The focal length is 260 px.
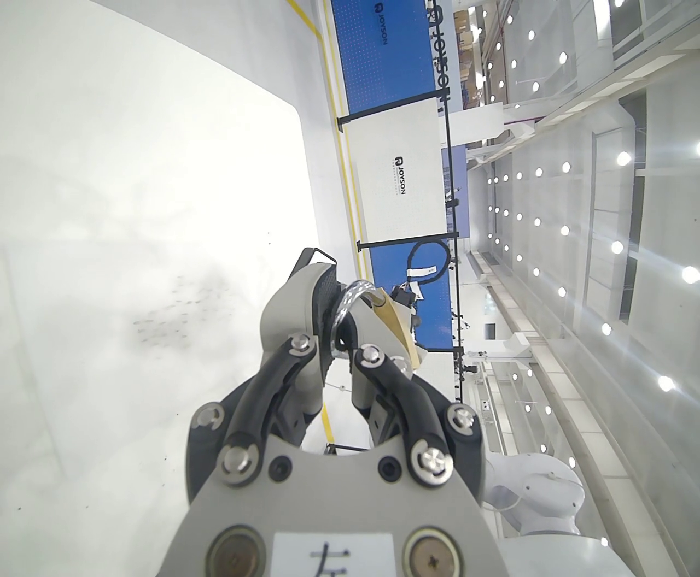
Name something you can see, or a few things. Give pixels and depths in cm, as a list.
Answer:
- white label (331, 553): 4.7 cm

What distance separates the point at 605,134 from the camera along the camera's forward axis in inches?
146.08

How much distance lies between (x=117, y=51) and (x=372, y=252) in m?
3.07

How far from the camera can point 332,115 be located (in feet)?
8.86

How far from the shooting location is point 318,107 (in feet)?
7.75

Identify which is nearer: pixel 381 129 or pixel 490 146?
pixel 381 129

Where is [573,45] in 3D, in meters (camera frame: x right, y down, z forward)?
(3.558, -3.734, 3.518)

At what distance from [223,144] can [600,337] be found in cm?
632.7

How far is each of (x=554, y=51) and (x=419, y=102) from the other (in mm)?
3696

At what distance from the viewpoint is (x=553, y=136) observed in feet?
15.69

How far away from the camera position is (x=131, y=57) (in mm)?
255

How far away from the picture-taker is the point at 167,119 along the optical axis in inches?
11.74

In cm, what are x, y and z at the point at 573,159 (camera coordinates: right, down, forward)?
(417.1, -232.2, 443.6)

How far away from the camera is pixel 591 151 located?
4.03 m

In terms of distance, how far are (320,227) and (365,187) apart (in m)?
1.01

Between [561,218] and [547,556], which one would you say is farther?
[561,218]

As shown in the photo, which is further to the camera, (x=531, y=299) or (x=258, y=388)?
(x=531, y=299)

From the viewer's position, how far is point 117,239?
0.25 m
